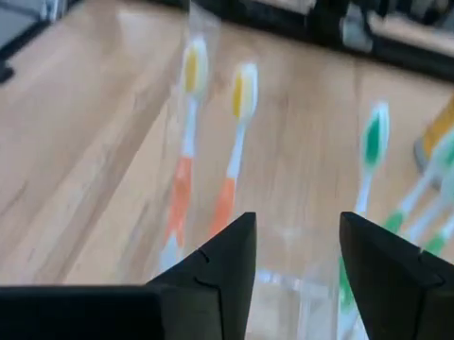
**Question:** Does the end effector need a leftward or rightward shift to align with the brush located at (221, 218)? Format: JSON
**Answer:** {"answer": "left"}

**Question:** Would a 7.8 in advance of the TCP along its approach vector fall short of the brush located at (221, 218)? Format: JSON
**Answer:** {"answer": false}

